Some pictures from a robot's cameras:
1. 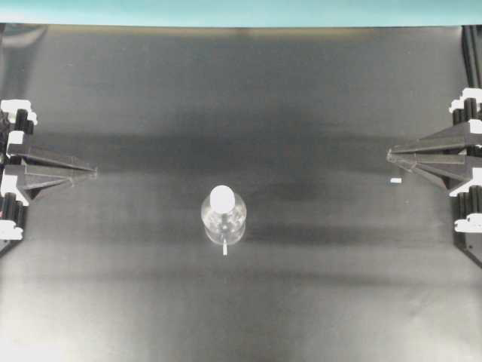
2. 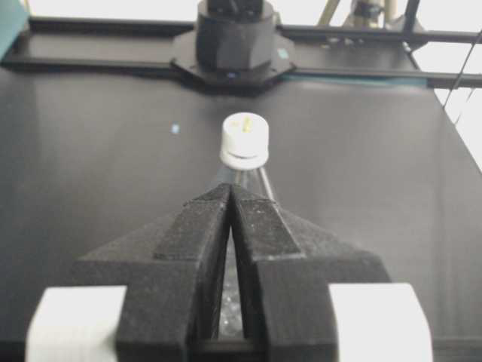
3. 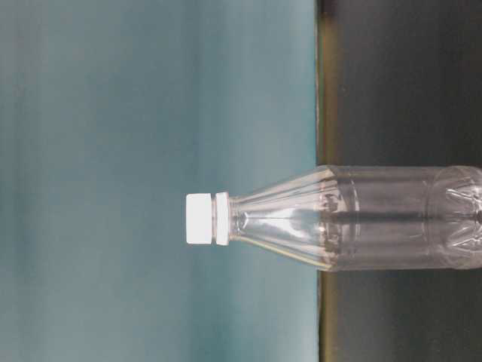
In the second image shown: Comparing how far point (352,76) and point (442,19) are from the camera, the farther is point (442,19).
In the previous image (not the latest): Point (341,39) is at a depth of 771mm.
